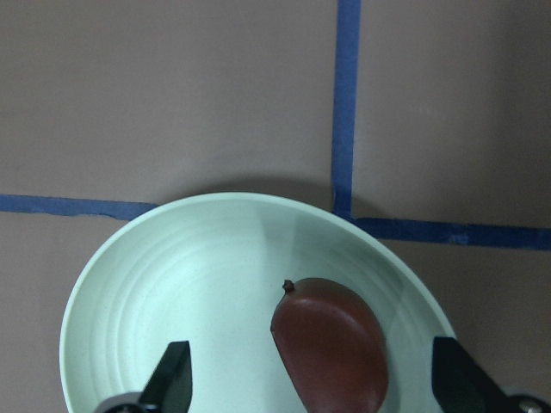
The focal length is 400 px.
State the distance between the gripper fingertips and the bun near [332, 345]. 0.4 inches
